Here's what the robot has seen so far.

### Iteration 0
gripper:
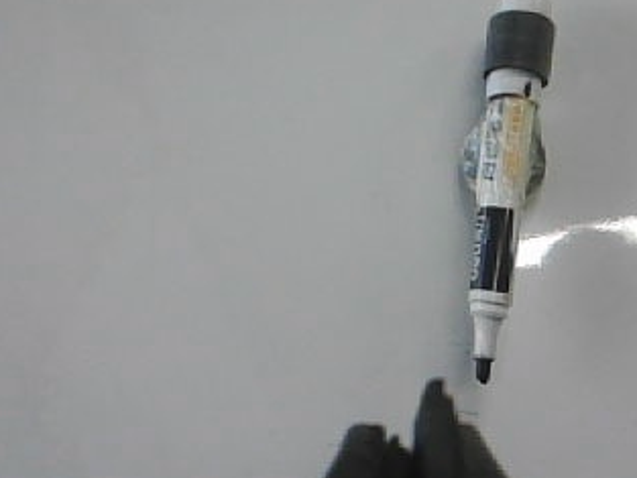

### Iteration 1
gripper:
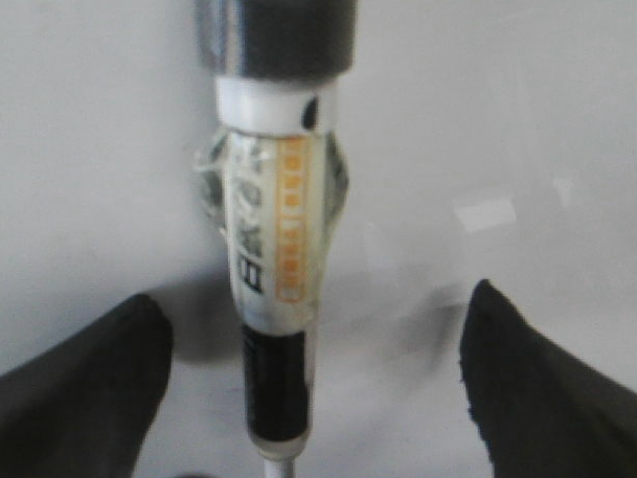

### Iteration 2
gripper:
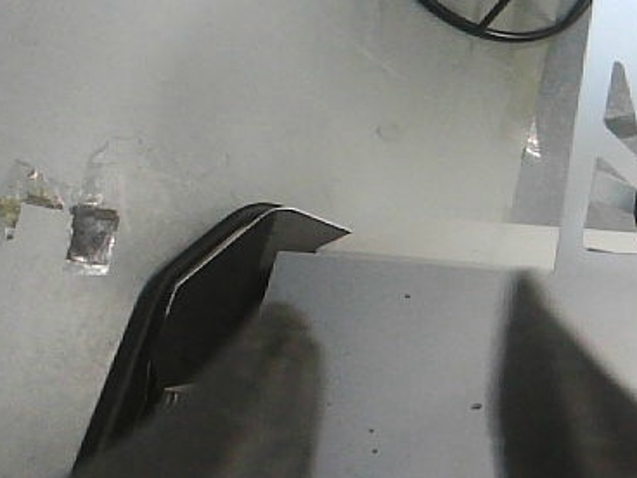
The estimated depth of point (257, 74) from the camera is 115 cm.
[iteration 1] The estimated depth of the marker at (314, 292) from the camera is 10 cm.
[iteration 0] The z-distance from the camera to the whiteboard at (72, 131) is 38 cm.
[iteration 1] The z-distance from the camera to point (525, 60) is 10 cm.
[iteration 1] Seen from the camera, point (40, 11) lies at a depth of 9 cm.
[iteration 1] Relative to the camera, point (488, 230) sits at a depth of 13 cm.
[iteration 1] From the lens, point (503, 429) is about 10 cm away.
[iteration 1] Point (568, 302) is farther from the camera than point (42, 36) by 6 cm.
